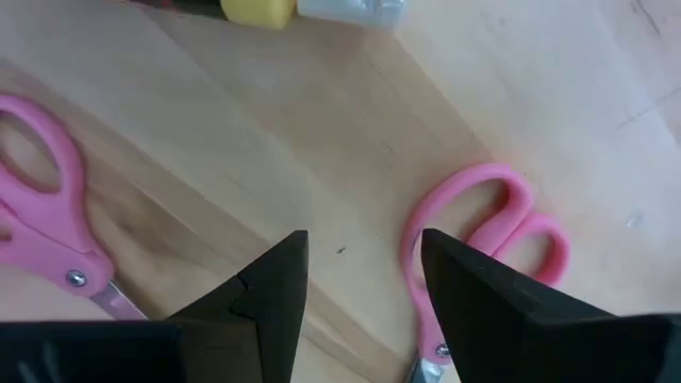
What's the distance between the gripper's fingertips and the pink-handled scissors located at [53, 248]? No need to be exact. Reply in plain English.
The gap from the gripper tips to the pink-handled scissors located at [53, 248] is around 11 cm.
